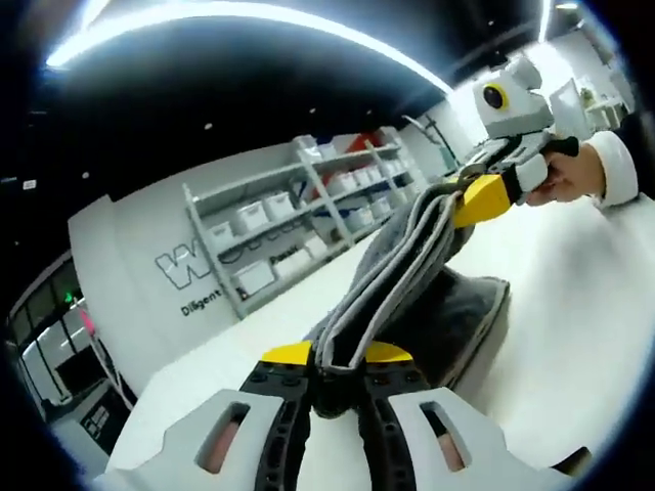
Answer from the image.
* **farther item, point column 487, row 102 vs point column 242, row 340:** point column 242, row 340
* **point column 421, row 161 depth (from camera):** 5.190 m
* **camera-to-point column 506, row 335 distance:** 0.127 m
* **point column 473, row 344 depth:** 0.136 m
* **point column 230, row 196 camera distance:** 2.230 m
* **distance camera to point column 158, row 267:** 1.872 m
